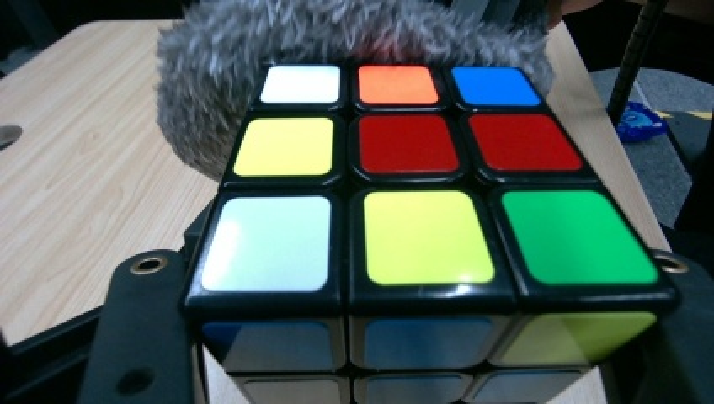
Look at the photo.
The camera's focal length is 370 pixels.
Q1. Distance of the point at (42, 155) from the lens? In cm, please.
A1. 30.0

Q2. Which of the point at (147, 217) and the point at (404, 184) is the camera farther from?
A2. point at (147, 217)

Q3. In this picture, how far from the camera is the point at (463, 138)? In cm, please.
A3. 7.6

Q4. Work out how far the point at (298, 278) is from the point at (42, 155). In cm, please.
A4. 35.2

